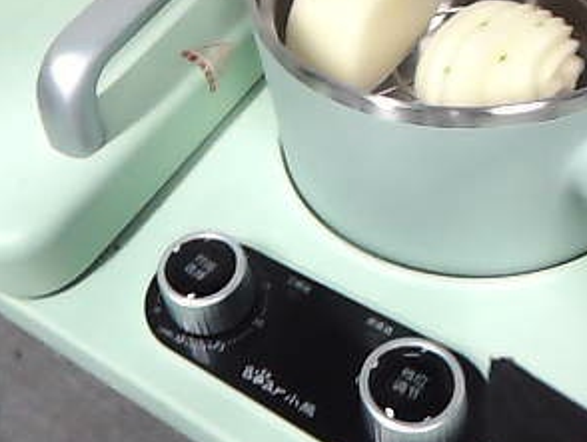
- point 558,243 distance from viewpoint (millimeters): 312
- range to the steamer located at 480,169 (millimeters): 282
- point 424,421 range from camera (millimeters): 282
- camera range to point 406,439 (millimeters): 284
- sensor-to-point 280,91 distance (millimeters): 315
- distance from camera to point 220,435 (millimeters): 306
- point 106,189 depth (from camera) (millimeters): 341
